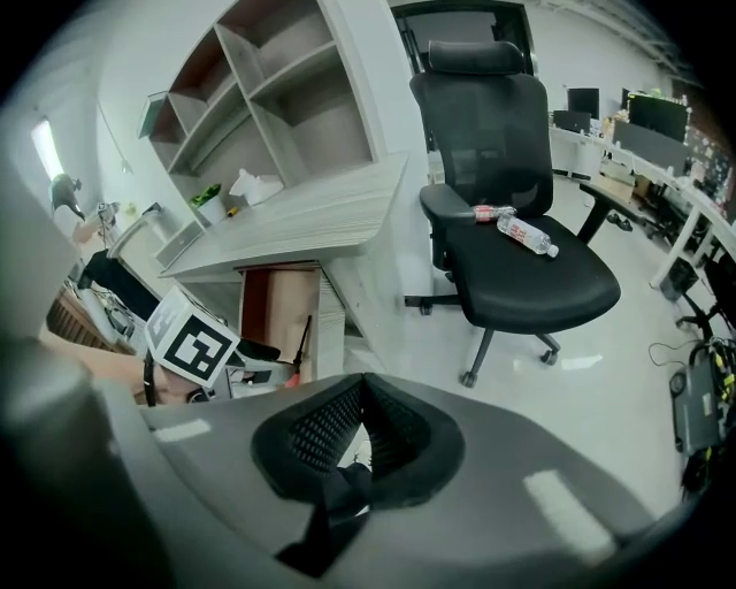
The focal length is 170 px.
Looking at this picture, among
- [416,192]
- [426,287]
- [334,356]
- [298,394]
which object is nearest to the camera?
[298,394]

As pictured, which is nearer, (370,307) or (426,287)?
(370,307)

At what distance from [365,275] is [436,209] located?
18.2 cm

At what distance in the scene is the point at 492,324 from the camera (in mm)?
326

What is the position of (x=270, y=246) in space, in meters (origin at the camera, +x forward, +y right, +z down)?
(0.164, -0.097, -0.042)

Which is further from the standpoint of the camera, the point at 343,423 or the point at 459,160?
the point at 459,160

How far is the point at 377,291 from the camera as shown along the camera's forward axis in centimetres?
42.1

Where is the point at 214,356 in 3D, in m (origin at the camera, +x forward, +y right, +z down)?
(0.134, -0.149, 0.067)

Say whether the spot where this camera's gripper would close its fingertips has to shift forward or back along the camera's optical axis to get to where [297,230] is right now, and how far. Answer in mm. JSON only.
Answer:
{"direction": "forward", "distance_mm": 64}

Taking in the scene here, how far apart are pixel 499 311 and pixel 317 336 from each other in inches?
14.24

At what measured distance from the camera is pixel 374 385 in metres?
0.09

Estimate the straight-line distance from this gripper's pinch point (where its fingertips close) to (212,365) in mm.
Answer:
148

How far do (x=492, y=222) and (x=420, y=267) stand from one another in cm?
33.3

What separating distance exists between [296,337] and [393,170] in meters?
0.33

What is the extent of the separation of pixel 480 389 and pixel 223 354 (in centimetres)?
78.9

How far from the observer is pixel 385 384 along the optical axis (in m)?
0.09

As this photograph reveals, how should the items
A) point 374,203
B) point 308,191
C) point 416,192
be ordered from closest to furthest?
point 374,203, point 308,191, point 416,192

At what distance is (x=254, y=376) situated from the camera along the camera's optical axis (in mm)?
192

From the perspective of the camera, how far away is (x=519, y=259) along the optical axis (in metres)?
0.39

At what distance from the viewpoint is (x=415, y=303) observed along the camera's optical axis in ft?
2.86

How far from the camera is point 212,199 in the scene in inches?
20.36

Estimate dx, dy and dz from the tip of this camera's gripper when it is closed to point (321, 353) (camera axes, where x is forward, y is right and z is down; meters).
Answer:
(0.129, -0.056, 0.040)

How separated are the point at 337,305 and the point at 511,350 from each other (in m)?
0.78

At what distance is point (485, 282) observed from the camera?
36.5cm

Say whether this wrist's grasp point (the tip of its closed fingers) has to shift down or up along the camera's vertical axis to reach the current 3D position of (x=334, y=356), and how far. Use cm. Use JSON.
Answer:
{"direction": "down", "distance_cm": 5.5}

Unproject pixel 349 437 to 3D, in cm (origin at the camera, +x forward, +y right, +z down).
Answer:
(8.5, -1.0, 8.9)

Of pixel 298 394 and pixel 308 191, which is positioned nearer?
pixel 298 394
